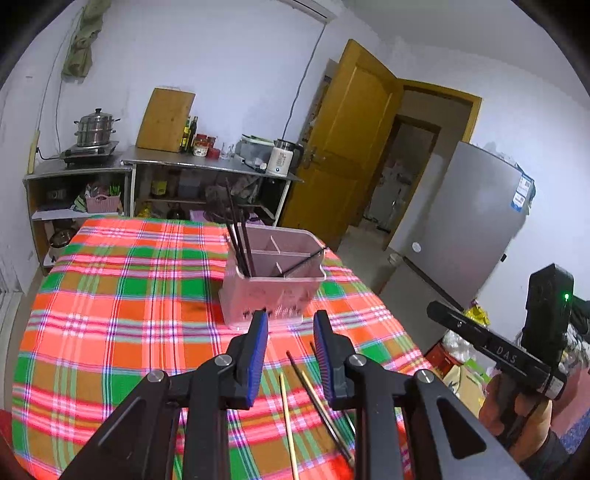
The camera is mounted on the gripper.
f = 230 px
[request] Guess how far the surface at (339,206) is from the lens.
[reply] Close to 2.04 meters.
[request] I'm wondering how far the surface at (297,258) is from the surface at (360,178).
[reply] The distance is about 1.88 meters.
[request] How much distance separates the camera from the surface at (226,128)?
[reply] Looks like 1.45 meters.
